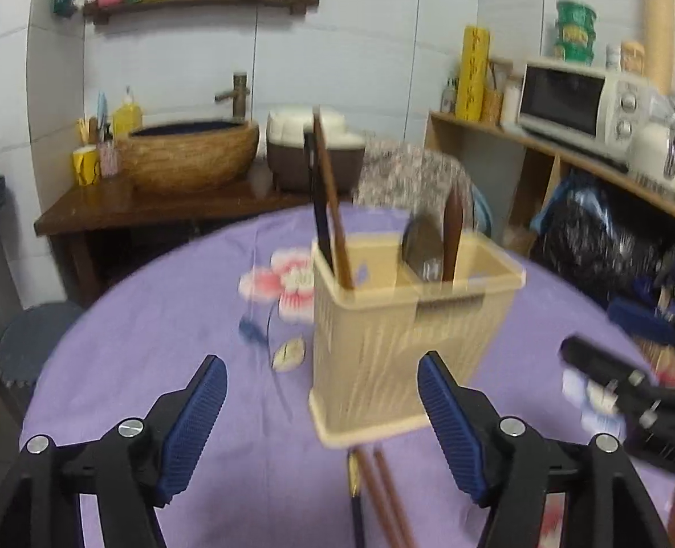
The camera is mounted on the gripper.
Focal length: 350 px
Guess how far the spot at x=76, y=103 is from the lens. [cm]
Approx. 75.2 cm

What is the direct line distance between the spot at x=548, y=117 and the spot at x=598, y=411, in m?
Approx. 0.884 m

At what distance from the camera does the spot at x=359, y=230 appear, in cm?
Approx. 58.8 cm

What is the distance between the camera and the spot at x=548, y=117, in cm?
Approx. 82.8 cm

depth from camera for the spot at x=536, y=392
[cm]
Approx. 31.9 cm

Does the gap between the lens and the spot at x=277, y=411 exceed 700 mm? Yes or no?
No

